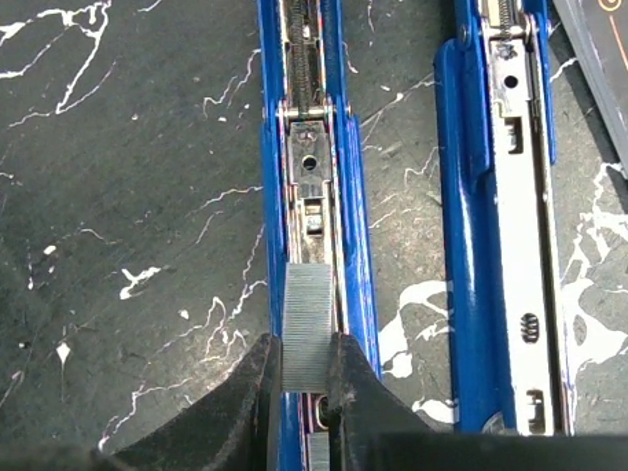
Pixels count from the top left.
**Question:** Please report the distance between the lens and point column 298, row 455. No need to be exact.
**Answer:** 16 centimetres

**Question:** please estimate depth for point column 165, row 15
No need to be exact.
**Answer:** 21 centimetres

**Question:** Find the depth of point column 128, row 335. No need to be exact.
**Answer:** 20 centimetres

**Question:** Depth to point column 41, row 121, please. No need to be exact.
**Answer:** 21 centimetres

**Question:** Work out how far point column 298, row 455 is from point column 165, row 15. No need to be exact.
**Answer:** 15 centimetres

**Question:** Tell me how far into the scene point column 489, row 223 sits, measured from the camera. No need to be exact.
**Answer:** 17 centimetres

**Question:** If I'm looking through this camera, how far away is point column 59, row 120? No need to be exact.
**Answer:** 21 centimetres

